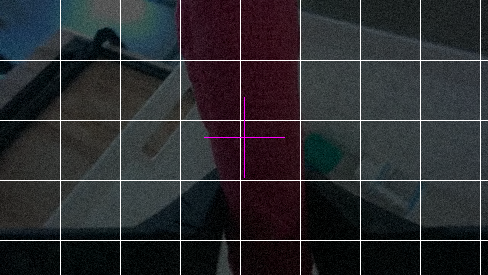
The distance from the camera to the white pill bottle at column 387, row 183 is 30.0 cm.
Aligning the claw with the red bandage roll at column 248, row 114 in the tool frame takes 0.9 cm to the left and 3.7 cm up.
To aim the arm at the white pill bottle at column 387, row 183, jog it 16.4 cm to the right and 10.1 cm down.
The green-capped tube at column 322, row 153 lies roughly 23.8 cm from the fingertips.
